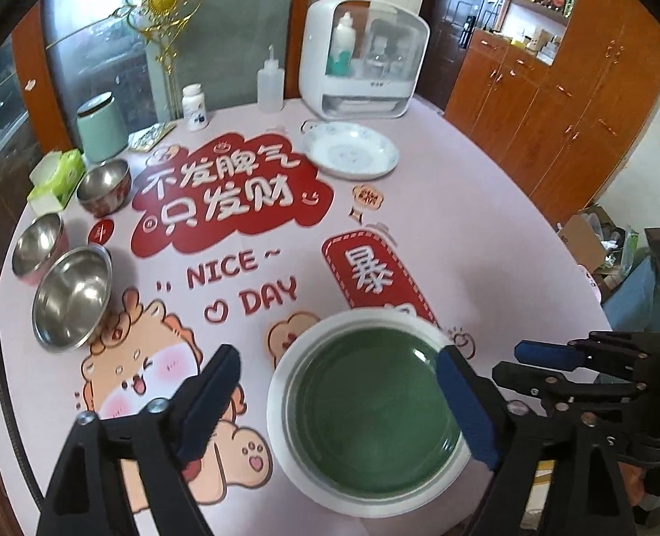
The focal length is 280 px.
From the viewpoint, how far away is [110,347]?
25.6 cm

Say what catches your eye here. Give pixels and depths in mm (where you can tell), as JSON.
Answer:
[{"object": "squeeze bottle", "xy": [270, 84], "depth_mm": 525}, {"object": "white countertop cabinet", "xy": [365, 64], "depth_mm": 501}, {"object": "mint-green canister", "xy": [101, 130]}, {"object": "pill bottle", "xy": [195, 107], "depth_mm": 473}, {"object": "white patterned plate", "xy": [349, 151], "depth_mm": 504}, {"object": "tissue pack", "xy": [57, 176]}]

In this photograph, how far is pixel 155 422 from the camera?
6.1 cm

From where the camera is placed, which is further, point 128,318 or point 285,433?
point 128,318

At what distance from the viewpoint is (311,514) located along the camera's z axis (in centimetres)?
19.7

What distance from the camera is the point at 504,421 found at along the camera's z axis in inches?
2.49

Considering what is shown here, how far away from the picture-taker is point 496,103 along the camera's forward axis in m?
1.536

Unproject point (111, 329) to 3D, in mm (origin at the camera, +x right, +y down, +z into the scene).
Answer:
(-274, 74, 270)

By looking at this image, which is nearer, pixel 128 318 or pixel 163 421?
pixel 163 421

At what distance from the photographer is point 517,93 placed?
4.359 feet

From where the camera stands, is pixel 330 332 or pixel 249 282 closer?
pixel 330 332

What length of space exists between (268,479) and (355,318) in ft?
0.644

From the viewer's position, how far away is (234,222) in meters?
0.383

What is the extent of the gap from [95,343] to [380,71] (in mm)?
719

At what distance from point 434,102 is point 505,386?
3.283 meters

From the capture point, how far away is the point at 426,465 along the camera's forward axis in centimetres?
22.6

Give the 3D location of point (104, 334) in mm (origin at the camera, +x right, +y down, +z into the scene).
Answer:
(-284, 81, 264)

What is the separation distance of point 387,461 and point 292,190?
0.393 meters
